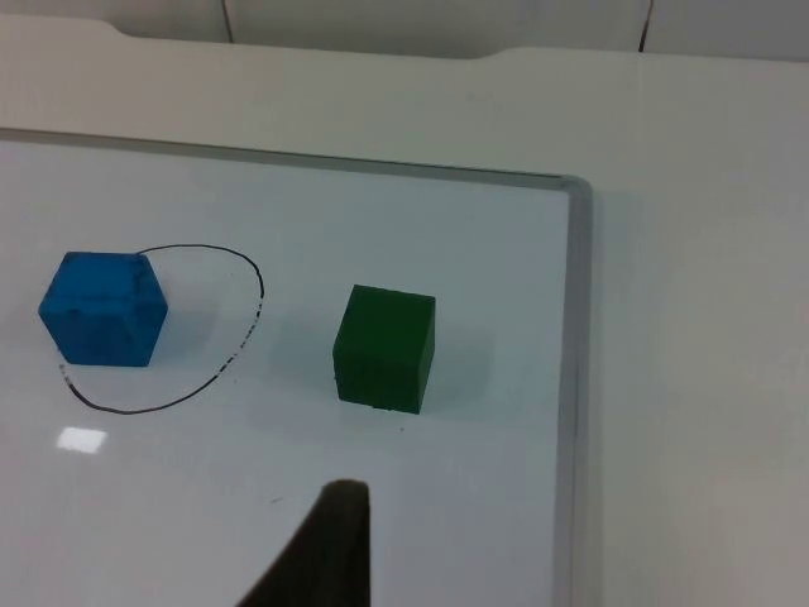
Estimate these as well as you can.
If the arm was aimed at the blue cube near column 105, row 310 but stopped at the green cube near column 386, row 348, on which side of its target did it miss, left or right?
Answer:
Right
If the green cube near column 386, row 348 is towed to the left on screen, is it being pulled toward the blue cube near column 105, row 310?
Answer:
Yes
